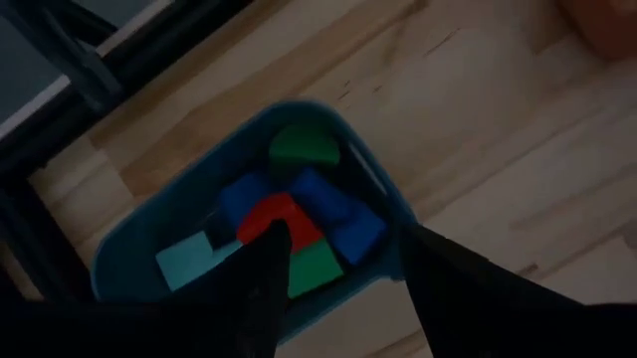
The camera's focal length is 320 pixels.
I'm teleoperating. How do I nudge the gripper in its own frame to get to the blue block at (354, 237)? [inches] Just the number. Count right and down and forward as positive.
[0.3, 1.3, 2.4]
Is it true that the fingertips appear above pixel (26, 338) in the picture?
yes
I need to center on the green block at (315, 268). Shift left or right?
left
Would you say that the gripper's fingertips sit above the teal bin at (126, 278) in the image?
yes
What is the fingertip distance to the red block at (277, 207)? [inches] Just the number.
2.8
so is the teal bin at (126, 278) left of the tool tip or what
yes
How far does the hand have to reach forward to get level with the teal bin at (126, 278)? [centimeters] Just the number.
5.3
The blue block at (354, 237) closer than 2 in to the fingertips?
no
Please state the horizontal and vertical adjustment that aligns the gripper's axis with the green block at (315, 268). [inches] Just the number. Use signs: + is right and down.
[-0.5, 2.1]
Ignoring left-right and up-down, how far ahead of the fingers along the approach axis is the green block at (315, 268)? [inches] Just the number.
2.3
